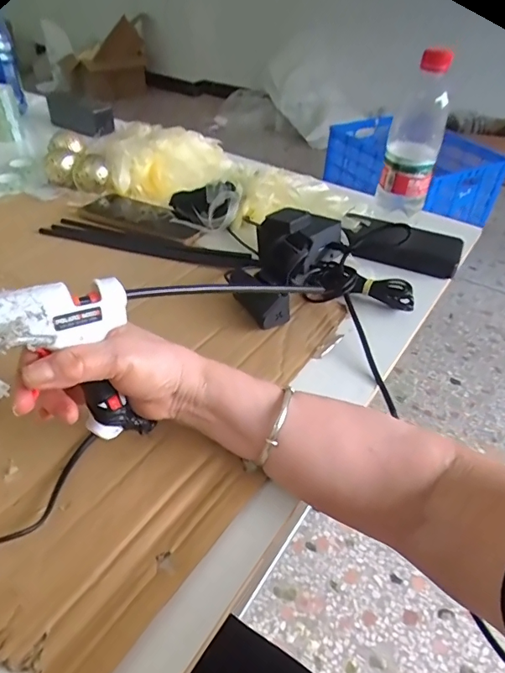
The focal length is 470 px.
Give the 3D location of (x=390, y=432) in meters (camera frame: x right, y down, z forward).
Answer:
(0.094, 0.066, 0.323)

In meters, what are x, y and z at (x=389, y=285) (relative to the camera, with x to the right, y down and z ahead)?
(0.150, -0.056, 0.515)

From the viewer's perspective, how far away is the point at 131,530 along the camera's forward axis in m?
0.319

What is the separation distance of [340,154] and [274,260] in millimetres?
2228

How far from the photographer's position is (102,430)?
319 millimetres

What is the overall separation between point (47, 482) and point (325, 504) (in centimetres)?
19.7

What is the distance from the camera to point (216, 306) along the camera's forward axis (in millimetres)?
472

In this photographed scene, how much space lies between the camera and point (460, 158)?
7.742 ft

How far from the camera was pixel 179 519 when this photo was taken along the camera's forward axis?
1.052 ft

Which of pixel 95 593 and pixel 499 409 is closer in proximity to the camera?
pixel 95 593

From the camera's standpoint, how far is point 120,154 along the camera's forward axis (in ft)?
2.293

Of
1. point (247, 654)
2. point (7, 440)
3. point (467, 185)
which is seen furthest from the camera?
point (467, 185)

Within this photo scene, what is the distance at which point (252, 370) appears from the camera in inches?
17.23

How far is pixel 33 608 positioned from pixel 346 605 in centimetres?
90.2

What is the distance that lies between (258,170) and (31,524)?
2.156ft

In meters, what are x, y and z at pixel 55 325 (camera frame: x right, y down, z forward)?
(-0.117, -0.007, 0.281)

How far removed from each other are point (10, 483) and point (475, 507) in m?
0.312

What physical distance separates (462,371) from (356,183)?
1174 mm

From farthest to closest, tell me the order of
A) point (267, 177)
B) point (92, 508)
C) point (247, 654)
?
point (267, 177) > point (247, 654) > point (92, 508)

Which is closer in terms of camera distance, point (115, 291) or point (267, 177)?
point (115, 291)

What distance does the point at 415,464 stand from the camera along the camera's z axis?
12.22 inches

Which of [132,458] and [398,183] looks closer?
[132,458]

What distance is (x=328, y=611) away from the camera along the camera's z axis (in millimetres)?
1002
